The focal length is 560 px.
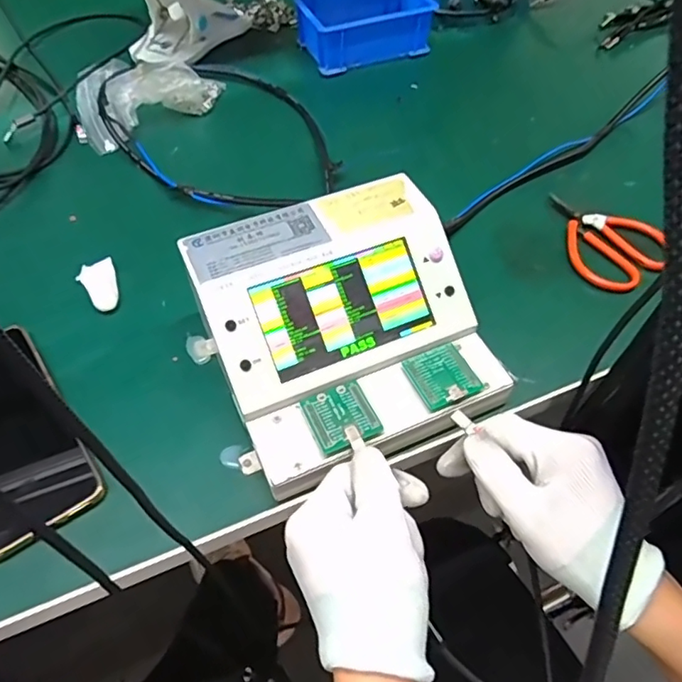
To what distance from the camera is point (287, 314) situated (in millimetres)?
357

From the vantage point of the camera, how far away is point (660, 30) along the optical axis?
0.668m

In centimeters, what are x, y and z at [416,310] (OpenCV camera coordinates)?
(5.1, -2.0, 37.7)

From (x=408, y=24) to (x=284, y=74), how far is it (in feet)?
0.481

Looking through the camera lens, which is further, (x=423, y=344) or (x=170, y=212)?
(x=170, y=212)

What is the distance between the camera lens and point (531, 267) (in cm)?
46.7

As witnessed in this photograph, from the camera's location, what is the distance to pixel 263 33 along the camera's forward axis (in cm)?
68.3

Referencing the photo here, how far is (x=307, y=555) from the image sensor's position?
0.952 ft

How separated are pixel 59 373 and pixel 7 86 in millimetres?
399

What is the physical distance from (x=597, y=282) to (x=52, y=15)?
0.700 m

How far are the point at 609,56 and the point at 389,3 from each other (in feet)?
0.896

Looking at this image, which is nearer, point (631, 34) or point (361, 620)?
point (361, 620)

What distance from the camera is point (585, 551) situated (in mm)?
302

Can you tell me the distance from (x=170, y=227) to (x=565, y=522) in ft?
1.256

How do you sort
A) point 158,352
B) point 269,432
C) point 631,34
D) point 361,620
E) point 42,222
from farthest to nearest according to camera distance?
point 631,34
point 42,222
point 158,352
point 269,432
point 361,620

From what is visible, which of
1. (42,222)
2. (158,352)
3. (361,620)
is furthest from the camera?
(42,222)

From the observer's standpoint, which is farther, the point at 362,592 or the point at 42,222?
the point at 42,222

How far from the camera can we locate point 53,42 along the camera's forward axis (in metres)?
0.674

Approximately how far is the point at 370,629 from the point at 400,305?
0.641 ft

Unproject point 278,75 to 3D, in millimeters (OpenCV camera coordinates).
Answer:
(-70, -296, 629)

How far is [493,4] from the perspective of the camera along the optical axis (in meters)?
0.676

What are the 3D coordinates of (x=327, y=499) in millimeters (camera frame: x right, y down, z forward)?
(-8, 87, 310)

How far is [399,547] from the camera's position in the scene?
0.281 meters
